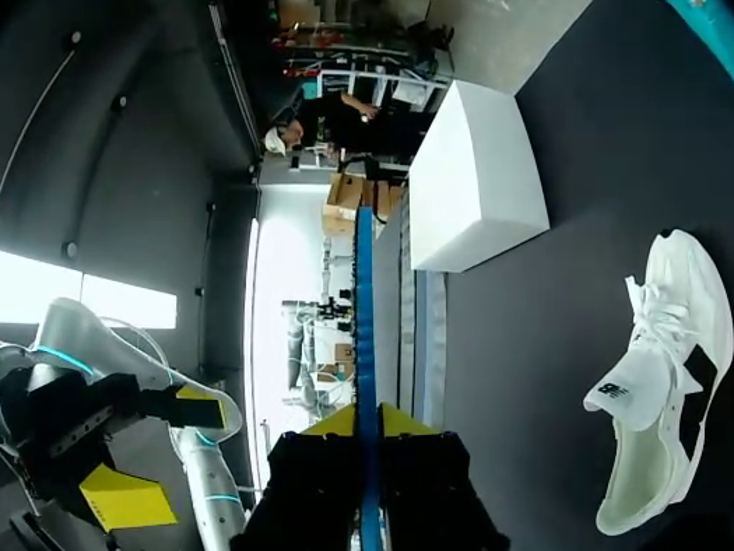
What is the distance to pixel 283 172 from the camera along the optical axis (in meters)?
4.929

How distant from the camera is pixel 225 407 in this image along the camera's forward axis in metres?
0.161

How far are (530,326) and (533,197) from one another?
0.740 ft

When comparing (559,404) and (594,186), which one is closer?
(594,186)

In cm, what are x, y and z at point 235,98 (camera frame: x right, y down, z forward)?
(-192.5, -264.5, 345.2)

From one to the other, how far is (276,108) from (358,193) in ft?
6.034

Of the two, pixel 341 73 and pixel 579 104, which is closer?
pixel 579 104

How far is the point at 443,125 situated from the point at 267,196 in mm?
4934

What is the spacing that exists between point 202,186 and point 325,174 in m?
2.121

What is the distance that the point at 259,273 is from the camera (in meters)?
4.689

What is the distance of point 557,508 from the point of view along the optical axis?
0.280 m

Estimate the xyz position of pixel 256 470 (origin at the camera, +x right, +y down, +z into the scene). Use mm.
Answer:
(-1923, 3301, 3960)

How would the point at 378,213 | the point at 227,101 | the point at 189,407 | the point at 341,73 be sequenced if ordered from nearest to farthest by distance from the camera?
the point at 189,407 < the point at 378,213 < the point at 341,73 < the point at 227,101

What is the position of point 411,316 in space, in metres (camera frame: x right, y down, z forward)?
(0.195, 0.179, 1.263)

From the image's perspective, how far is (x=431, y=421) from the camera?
0.912 m

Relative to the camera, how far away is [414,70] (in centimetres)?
263.8

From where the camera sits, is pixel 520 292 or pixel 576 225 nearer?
pixel 576 225

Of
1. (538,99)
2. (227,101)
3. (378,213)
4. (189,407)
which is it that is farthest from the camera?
(227,101)

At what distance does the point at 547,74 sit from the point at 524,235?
0.316m

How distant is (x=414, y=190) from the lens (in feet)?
2.470

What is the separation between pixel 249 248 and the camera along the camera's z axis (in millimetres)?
4629

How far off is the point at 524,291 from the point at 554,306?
3.46 inches

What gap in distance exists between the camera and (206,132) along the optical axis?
11.548 feet
